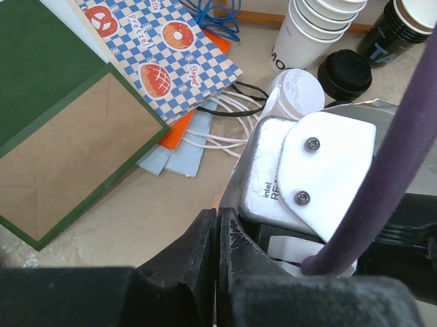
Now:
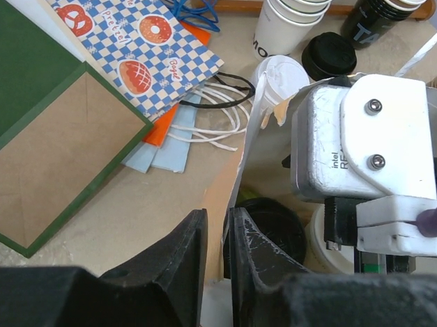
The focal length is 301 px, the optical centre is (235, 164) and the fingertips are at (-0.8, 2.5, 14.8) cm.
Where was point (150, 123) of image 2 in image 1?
[166, 126]
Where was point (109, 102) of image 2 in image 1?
[129, 103]
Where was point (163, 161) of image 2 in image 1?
[176, 164]
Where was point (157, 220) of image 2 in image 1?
[166, 222]
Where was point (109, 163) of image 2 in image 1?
[124, 163]
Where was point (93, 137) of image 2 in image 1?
[110, 136]
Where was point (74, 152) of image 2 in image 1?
[91, 150]
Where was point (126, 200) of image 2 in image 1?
[137, 200]
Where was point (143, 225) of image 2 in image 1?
[152, 227]
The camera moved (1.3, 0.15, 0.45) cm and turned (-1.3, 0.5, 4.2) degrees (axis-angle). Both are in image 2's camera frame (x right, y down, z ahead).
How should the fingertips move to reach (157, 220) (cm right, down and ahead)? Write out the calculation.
Same point in image 1: (166, 222)
Lens distortion: small
With the camera's turn undone = (166, 222) rotated by (1.3, -0.5, -4.2) degrees = (168, 220)
Shift in x = 168 - 157 = 11 px
Pixels from centre = 168 - 235 = -67 px
Depth = (focal length * move right - pixels from centre * move ahead) / shift = (301 * 1.3 - (-67) * 0.45) / 11 = (391.3 - (-30.15)) / 11 = 421.45 / 11 = 38.3 cm
Right of the camera = (x - centre x) * depth / focal length = (157 - 235) * 38.3 / 301 = -9.9 cm
Down from the camera = (y - centre y) * depth / focal length = (220 - 164) * 38.3 / 301 = 7.1 cm
From the fingertips = (right, down, depth) - fingertips = (-9.9, 7.1, 38.3) - (-0.8, 2.5, 14.8) = (-9.1, 4.6, 23.5) cm
Between the fingers? no
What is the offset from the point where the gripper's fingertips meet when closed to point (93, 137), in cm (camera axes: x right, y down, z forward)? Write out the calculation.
Same point in image 1: (110, 136)
Lens distortion: small, but the point shifts too little to triangulate reliably
Depth by eye: about 34.7 cm
Right of the camera = (x - centre x) * depth / focal length = (93 - 235) * 34.7 / 301 = -16.4 cm
Down from the camera = (y - centre y) * depth / focal length = (137 - 164) * 34.7 / 301 = -3.1 cm
From the fingertips = (right, down, depth) - fingertips = (-16.4, -3.1, 34.7) - (-0.8, 2.5, 14.8) = (-15.6, -5.6, 19.9) cm
Between the fingers? no
